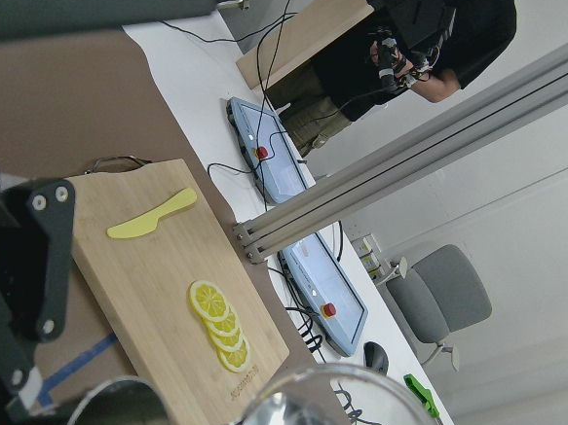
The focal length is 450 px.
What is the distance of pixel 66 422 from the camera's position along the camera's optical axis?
11.5cm

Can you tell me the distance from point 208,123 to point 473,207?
6.085 ft

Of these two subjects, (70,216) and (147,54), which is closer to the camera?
(70,216)

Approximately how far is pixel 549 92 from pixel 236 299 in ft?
1.507

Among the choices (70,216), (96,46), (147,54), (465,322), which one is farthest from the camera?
(465,322)

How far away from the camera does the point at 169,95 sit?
0.945 metres

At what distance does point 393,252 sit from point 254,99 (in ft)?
5.392

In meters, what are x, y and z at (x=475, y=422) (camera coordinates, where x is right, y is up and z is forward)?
(0.986, -1.082, 2.290)

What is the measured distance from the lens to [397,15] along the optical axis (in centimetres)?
112.4

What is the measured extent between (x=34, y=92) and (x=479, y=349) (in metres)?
2.716

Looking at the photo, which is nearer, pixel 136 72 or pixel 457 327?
pixel 136 72

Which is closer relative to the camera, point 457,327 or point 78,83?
point 78,83

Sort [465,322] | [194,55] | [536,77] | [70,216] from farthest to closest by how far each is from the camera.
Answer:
1. [465,322]
2. [194,55]
3. [536,77]
4. [70,216]

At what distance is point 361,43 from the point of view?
1.521 m

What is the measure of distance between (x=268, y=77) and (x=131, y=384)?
126.0 centimetres

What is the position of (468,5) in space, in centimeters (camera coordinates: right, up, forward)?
(58.0, 65.5, 141.9)

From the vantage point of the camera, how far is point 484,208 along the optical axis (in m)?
2.413

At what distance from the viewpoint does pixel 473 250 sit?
2493mm

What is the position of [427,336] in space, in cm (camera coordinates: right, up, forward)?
(74.6, -64.5, 233.3)

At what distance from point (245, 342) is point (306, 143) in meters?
1.240

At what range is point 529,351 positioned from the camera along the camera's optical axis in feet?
8.275

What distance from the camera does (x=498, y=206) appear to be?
2.386 meters

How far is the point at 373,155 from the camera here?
601 mm
